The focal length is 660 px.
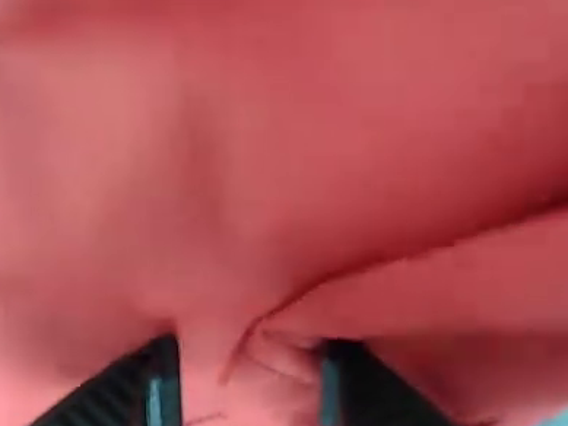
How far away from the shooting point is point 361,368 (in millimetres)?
120

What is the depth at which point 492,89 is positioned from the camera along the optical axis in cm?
11.5

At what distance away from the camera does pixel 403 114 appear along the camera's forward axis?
0.383 feet

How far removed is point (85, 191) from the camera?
11.2cm

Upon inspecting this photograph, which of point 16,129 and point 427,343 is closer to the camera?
point 16,129

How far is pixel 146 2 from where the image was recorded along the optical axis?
0.345 ft

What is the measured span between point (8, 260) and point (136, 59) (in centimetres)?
4.7

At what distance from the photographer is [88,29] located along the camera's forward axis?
0.342ft

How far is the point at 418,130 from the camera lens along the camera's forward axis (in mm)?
118

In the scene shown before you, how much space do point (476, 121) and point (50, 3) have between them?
7.3 cm

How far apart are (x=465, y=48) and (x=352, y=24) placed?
0.018m

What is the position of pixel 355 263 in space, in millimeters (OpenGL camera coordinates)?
(13, -10, -126)

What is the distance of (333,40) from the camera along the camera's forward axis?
0.112 metres

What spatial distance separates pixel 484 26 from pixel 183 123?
50 millimetres

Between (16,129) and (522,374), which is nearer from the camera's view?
(16,129)

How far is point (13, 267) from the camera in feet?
0.398

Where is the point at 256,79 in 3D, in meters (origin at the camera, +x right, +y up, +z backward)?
(-0.005, 0.022, -0.111)

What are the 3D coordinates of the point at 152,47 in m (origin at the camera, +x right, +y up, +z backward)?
(-0.021, 0.026, -0.105)

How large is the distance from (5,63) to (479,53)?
77mm

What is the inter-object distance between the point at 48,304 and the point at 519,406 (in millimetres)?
95
